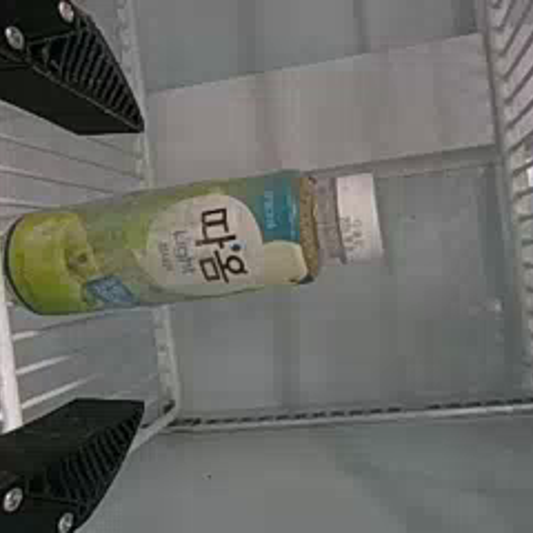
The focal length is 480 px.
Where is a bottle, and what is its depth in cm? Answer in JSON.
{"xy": [212, 238], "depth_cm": 21.2}
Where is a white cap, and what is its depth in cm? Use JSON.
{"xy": [358, 223], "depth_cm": 21.0}
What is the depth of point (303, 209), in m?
0.211
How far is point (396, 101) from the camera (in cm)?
36.6
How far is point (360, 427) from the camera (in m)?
0.340
